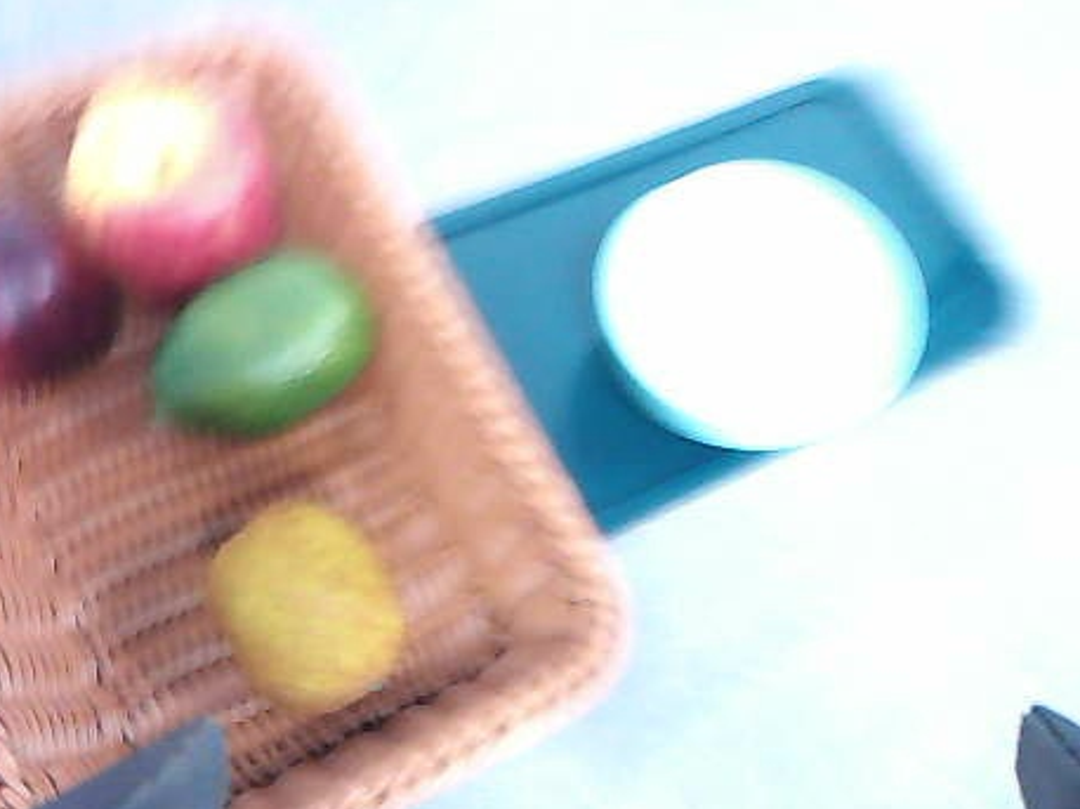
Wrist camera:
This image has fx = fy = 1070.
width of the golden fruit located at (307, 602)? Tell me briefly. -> About 54 millimeters.
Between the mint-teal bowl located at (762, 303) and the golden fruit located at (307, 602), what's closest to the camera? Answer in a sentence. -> That's the golden fruit.
